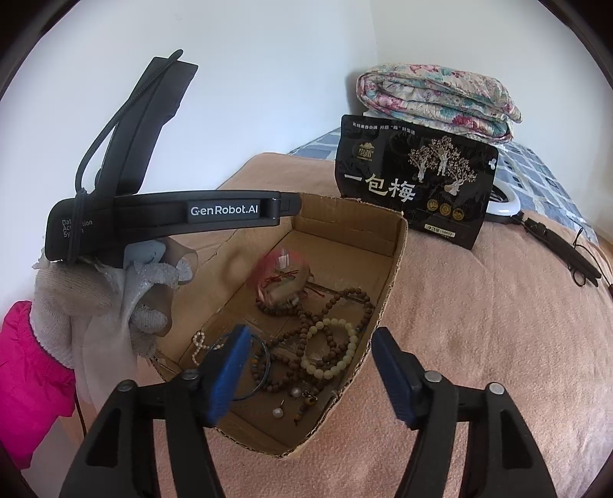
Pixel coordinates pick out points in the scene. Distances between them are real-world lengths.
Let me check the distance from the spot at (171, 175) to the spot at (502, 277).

Estimated: 59.3 cm.

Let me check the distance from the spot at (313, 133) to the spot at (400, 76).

Estimated: 47.7 cm.

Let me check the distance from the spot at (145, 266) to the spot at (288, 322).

Estimated: 15.7 cm.

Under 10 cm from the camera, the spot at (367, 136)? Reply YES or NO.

NO

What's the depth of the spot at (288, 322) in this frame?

The camera is 23.7 cm from the spot at (288, 322).

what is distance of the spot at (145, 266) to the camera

It's 10.9 cm away.

